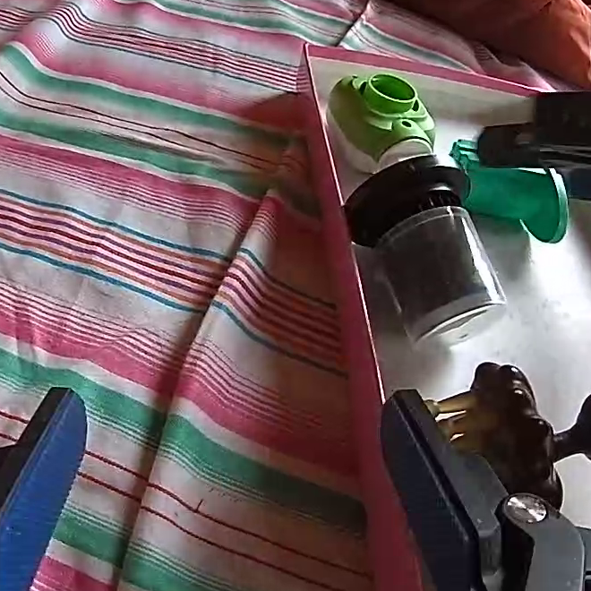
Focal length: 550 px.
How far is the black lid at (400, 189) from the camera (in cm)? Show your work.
Real span: about 2.1 cm
Endpoints: (390, 166), (413, 216)
Span in the image = sqrt((413 - 390)^2 + (216 - 166)^2) = 55 px
Distance from the camera = focal length * real span / span in the image = 550 * 2.1 / 55 = 21.0 cm
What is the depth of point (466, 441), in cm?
14.2
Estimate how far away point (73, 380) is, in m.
0.184
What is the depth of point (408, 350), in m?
0.213
